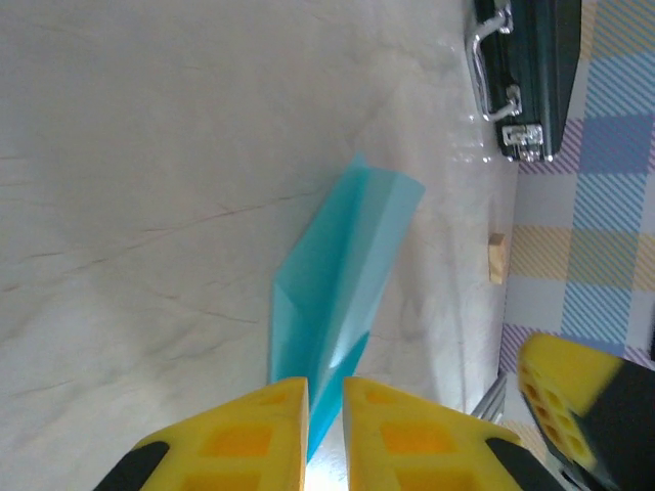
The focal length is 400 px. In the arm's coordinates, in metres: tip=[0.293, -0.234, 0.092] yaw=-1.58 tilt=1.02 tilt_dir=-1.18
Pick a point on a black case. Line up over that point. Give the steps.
Black case: at (530, 55)
Where the gripper would land: (140, 339)
Error right in the image ≈ 0.369 m
Error up in the image ≈ 0.180 m
Image right, in the arm's axes = (cos(yaw), sin(yaw)) = (cos(-1.58), sin(-1.58)) = (-0.009, -1.000)
Image up, in the arm's axes = (-sin(yaw), cos(yaw)) = (1.000, -0.009)
Move = error right · image right + error up · image up = 0.369 · (-0.009, -1.000) + 0.180 · (1.000, -0.009) = (0.177, -0.371) m
Goal = tip + move = (0.293, -0.234) + (0.177, -0.371) = (0.470, -0.605) m
Length of the move = √(0.177² + (-0.371)²) = 0.411 m
Lined up before the move (within 0.02 m)? 0.411 ≥ 0.02, so no
